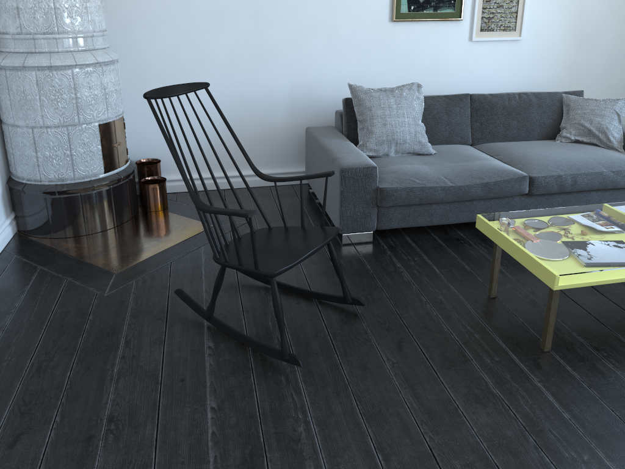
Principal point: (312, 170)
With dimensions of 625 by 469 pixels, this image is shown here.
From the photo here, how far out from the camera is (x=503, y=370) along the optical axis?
6.87 feet

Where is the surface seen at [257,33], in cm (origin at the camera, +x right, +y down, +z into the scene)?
(-39, -96, 380)

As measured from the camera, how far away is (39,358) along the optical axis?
85.0 inches

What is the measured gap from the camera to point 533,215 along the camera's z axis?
12.0 meters

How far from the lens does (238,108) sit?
3.93 metres

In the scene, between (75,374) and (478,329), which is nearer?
(75,374)

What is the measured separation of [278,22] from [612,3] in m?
2.70

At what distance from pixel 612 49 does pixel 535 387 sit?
344 cm

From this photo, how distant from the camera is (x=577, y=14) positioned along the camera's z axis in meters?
4.26

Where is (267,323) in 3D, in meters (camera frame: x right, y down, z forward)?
(-0.20, 0.68, 2.39)

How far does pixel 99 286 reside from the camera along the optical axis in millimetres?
2703

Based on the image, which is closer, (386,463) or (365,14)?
(386,463)

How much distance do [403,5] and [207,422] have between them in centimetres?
313

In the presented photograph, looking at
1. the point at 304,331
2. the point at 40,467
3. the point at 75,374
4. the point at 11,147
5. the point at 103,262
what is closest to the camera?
the point at 40,467

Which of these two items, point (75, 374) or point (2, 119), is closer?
point (75, 374)

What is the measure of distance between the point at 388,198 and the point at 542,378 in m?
1.28

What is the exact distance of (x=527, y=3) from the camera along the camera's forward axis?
13.5 ft

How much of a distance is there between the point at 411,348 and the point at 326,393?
0.45m

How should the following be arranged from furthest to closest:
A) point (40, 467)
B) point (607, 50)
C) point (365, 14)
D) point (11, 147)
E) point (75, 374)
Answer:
1. point (607, 50)
2. point (365, 14)
3. point (11, 147)
4. point (75, 374)
5. point (40, 467)

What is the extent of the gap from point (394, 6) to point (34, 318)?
9.92 feet

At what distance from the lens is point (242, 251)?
90.9 inches

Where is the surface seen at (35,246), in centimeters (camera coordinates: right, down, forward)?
(-162, 44, 314)

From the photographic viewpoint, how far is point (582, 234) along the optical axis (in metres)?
10.6
